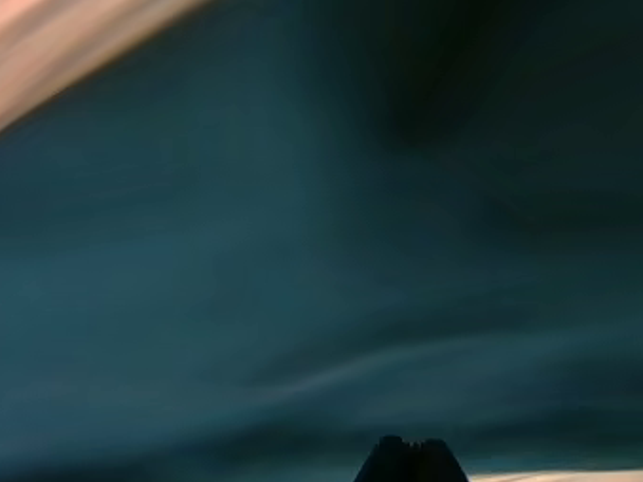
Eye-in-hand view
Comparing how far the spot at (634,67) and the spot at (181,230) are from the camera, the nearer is the spot at (634,67).
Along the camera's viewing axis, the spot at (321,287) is 17.2 centimetres out.
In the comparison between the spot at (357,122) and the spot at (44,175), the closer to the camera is the spot at (357,122).
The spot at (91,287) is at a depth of 19.2 centimetres.
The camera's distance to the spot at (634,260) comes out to 14.3 centimetres.
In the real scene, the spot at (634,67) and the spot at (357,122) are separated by 5.8 centimetres, point to point.
